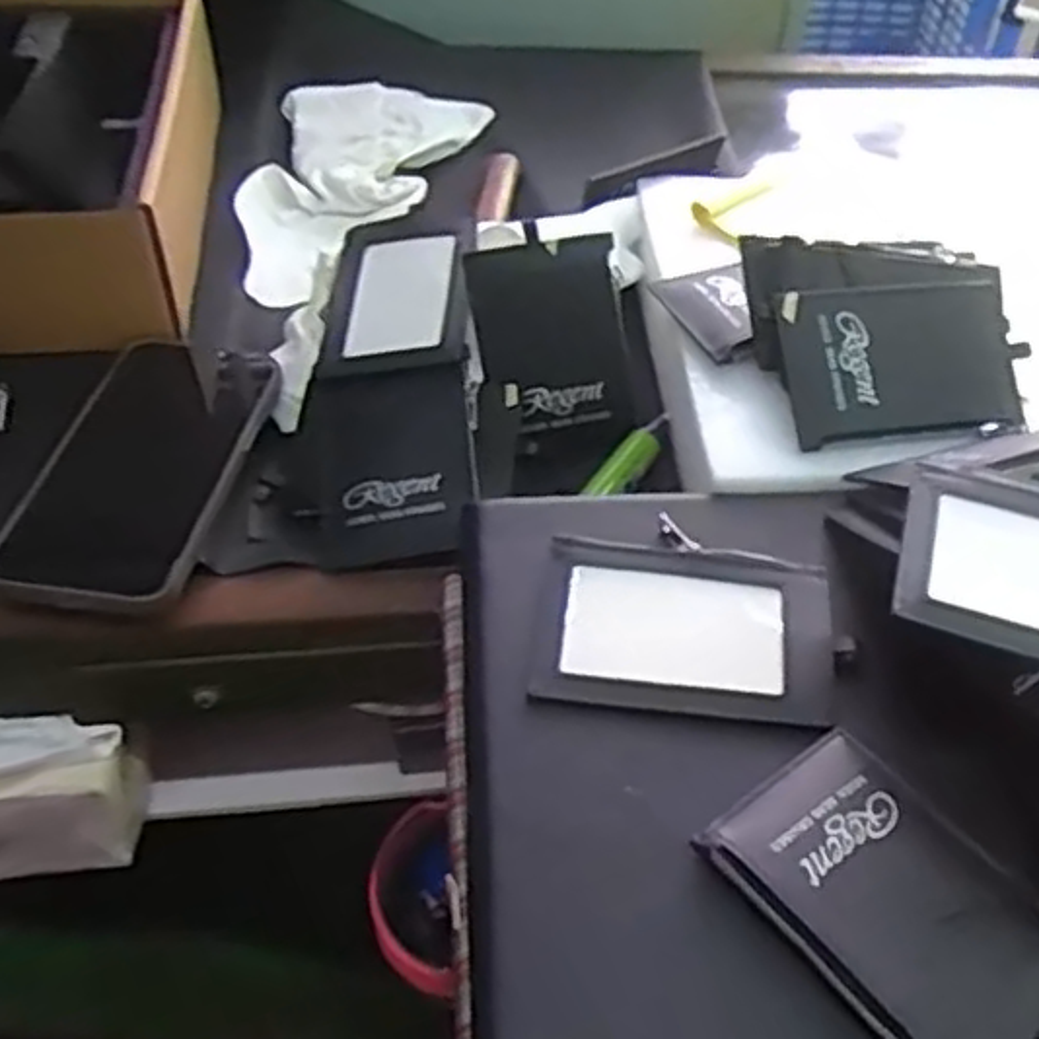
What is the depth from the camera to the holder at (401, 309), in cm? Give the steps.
Edge pixels: (321, 362), (479, 362)
Actual size across the line of sight ≈ 8.0 cm
Apparent size = 479 - 321 = 158 px
Focal length ≈ 1130 px
Depth = focal length × actual size / apparent size = 1130 × 8.0 / 158 = 57.2 cm
